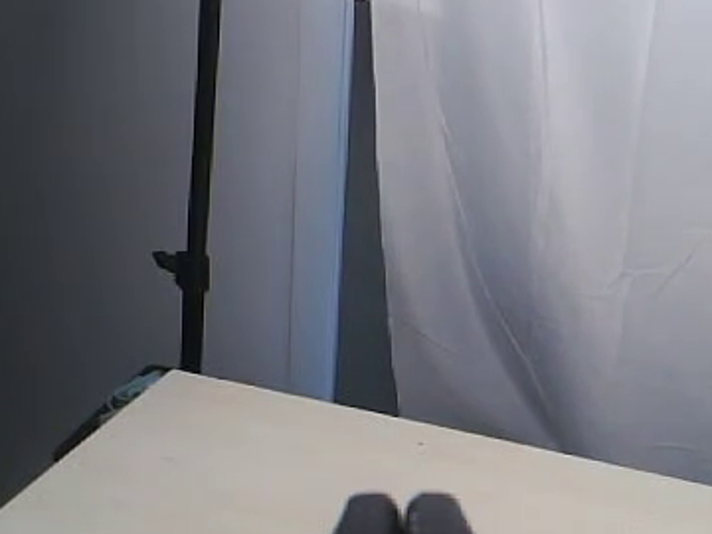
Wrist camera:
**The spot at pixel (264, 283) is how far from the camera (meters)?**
1.264 meters

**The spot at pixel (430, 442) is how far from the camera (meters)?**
0.801 meters

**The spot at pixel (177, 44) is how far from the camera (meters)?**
1.159 meters

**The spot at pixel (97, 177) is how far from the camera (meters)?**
1.287 meters

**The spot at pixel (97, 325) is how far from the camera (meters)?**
1.381 meters

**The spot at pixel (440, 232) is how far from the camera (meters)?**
1.029 meters

